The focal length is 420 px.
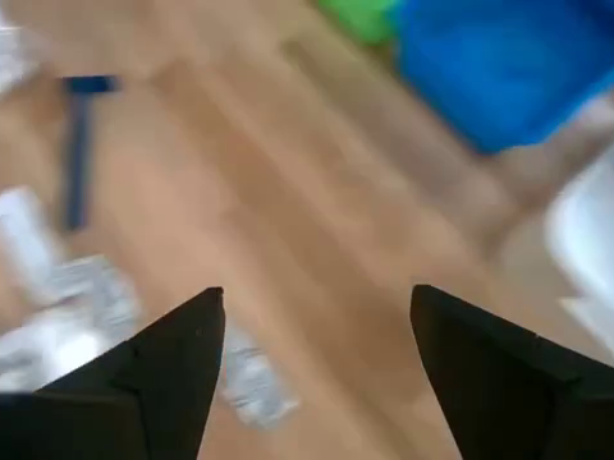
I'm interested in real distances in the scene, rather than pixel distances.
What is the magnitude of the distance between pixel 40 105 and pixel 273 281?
21.6 centimetres

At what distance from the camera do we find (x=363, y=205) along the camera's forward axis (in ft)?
0.898

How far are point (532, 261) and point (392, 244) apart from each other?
8.7cm

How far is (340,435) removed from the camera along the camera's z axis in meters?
0.243

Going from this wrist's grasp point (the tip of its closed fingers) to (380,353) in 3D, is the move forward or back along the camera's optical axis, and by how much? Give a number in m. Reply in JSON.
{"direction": "forward", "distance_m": 0.143}

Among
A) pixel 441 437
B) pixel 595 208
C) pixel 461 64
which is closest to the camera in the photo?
pixel 441 437

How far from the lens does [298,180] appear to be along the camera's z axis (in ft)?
0.912

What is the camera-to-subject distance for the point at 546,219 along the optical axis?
269 mm

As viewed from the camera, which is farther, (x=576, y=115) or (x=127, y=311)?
(x=576, y=115)

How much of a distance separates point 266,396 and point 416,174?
170mm

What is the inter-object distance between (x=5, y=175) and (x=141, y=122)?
10.3 centimetres

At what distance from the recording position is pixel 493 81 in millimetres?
291

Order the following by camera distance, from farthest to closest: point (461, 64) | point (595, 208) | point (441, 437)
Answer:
point (461, 64), point (595, 208), point (441, 437)

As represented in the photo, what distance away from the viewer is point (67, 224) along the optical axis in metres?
0.272

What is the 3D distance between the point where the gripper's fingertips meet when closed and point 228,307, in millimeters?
163

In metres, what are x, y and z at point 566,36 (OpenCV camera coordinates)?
(0.180, -0.135, 0.297)

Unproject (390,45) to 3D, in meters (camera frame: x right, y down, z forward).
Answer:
(0.059, -0.132, 0.299)

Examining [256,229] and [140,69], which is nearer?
[256,229]

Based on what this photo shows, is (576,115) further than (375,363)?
Yes

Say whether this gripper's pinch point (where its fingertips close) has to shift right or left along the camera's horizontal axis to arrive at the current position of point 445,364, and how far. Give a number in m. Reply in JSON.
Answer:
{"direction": "right", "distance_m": 0.025}

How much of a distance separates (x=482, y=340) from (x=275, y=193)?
0.211m

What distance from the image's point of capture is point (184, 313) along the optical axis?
0.085 m

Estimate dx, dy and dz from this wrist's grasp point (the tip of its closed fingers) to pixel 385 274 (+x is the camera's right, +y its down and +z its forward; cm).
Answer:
(4.4, 0.9, 15.4)

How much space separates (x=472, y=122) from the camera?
26.7 cm

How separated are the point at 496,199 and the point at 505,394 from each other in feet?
0.740

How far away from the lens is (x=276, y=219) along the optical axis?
10.72 inches

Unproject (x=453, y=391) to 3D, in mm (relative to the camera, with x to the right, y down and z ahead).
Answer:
(30, 33, 87)
